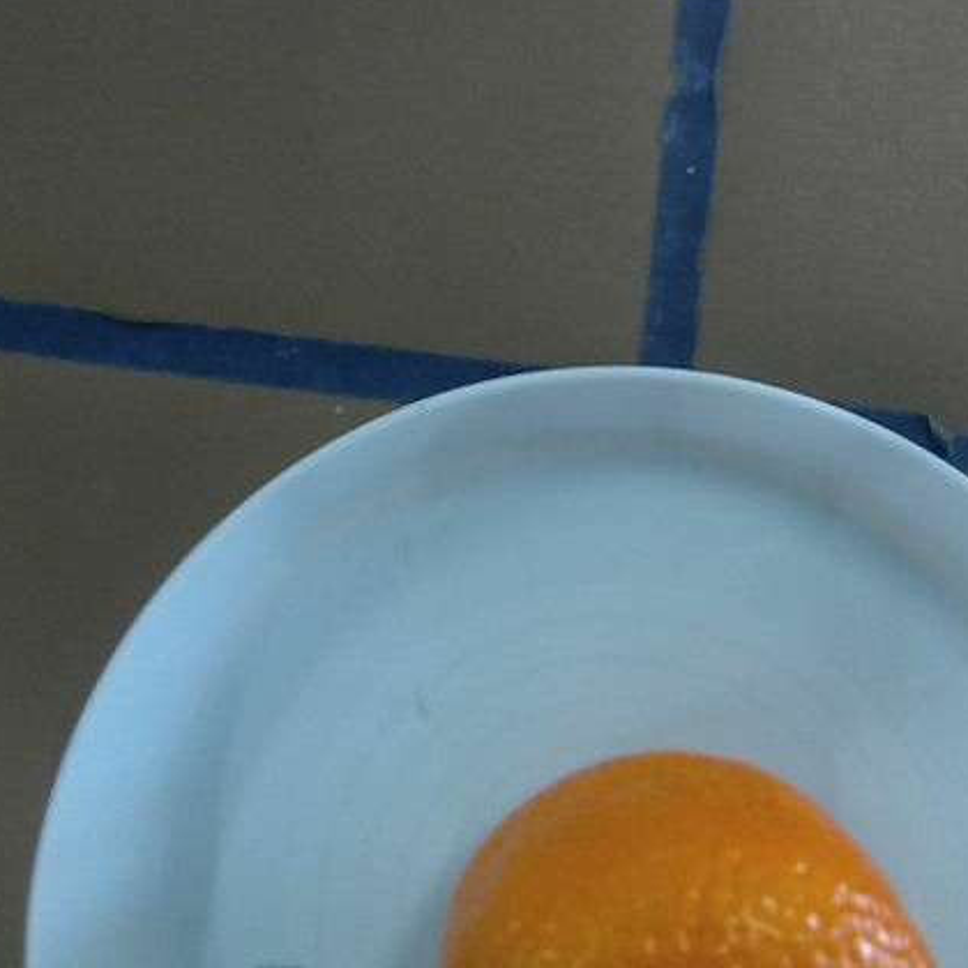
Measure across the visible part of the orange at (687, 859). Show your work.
Real size ≈ 6.2 cm
Opposite edges: (473, 859), (867, 859)
Size in pixels = 867 − 473 = 394 px
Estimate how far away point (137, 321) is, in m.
0.194
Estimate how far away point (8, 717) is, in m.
0.190
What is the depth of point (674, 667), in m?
0.184
